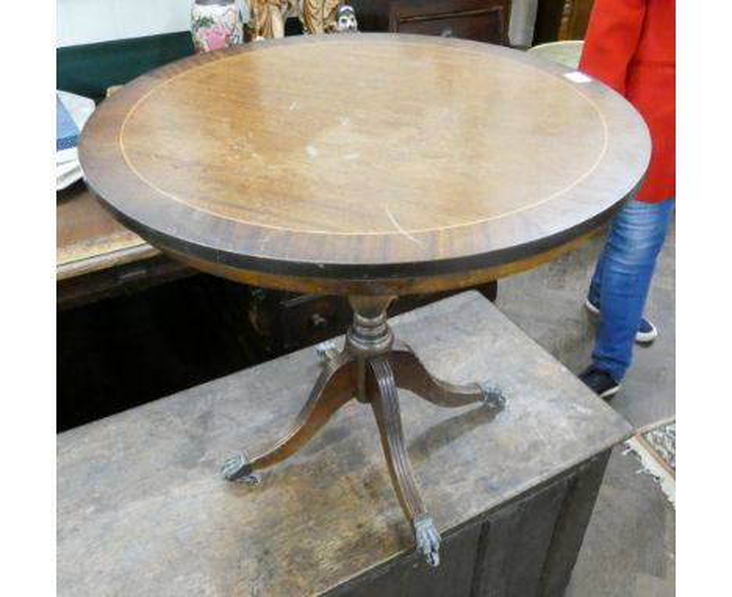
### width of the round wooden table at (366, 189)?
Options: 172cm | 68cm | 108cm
68cm

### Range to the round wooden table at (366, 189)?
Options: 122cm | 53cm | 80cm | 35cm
122cm

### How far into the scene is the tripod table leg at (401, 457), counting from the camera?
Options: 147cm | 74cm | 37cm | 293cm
147cm

